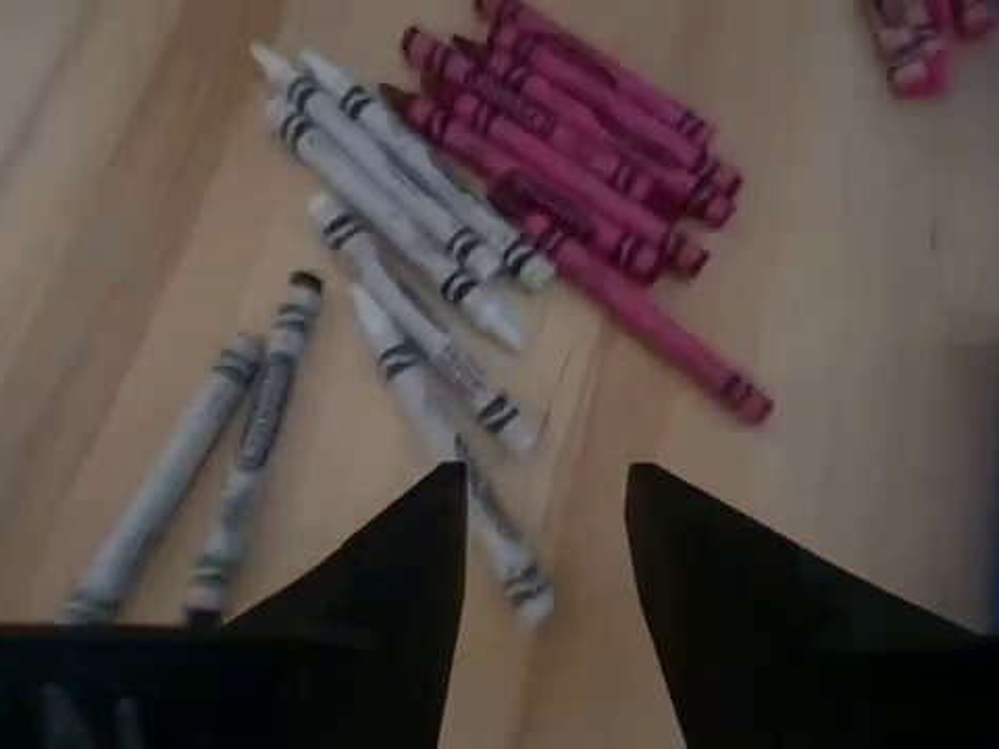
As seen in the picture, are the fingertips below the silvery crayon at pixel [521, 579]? no
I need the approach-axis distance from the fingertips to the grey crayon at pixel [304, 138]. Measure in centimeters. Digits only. 9.0
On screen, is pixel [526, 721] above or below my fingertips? below
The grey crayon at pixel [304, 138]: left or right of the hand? left
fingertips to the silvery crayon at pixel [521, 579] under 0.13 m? yes
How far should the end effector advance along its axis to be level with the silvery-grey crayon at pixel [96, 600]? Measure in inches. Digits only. 0.9
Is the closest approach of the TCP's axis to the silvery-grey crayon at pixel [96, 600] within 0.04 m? no
